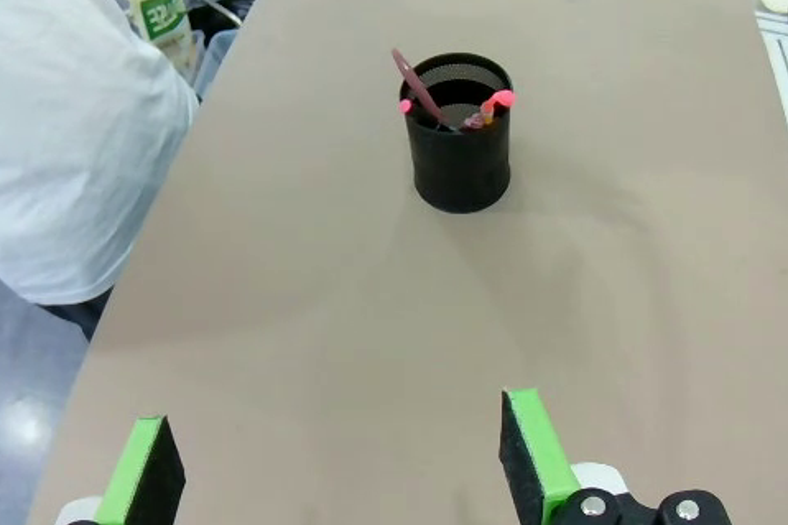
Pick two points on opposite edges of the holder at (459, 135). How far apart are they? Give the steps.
True span ~ 12.8 cm
Edges: (455, 53), (455, 213)
Span in pixels = 213 - 53 = 160 px
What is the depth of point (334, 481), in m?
0.398
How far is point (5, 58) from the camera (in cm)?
47.3
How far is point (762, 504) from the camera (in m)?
0.312
